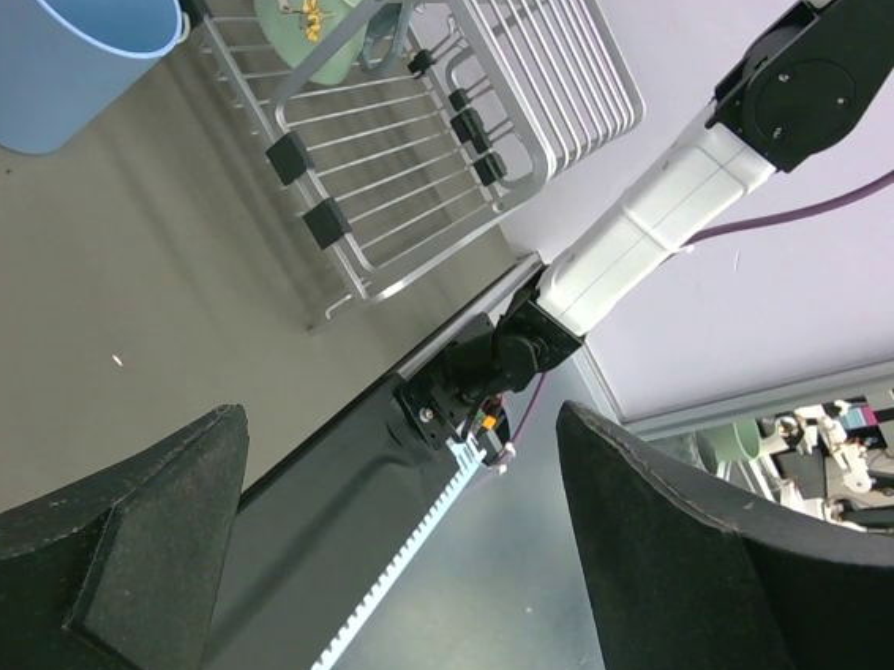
- In which lateral direction, left or right, does the blue tumbler @ [92, 19] sit relative to the gripper?
A) right B) left
- B
- how much further forward from the gripper tips to the teal-green mug @ [302, 0]
A) 411 millimeters B) 196 millimeters
- A
- Suppose you drive the end effector forward by 100 millimeters. Would you still come up short of the blue tumbler @ [92, 19]?
A) Yes B) No
- A
- How far left/right must the TCP travel to sit in line with the teal-green mug @ [302, 0]?
A) right by 76 millimeters B) left by 76 millimeters
- B
